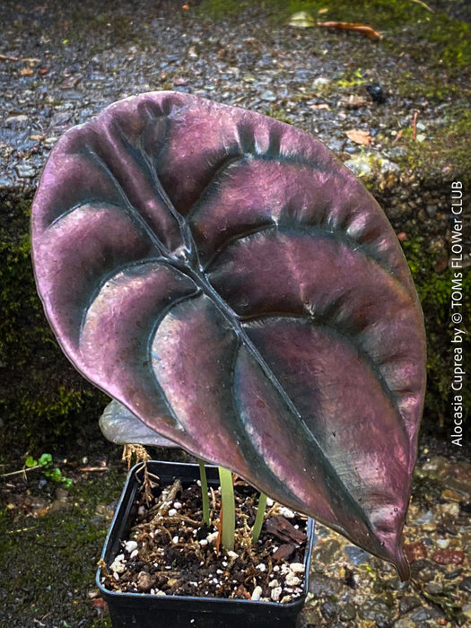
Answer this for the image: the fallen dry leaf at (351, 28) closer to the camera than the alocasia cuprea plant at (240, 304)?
No.

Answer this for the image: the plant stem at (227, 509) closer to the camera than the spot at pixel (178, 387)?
No.

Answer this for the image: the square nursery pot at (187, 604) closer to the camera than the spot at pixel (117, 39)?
Yes.

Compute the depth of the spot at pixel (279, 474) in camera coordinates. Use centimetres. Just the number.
34.4

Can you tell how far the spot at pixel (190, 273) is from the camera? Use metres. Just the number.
0.386

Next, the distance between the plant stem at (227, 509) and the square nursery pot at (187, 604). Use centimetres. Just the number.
4.6

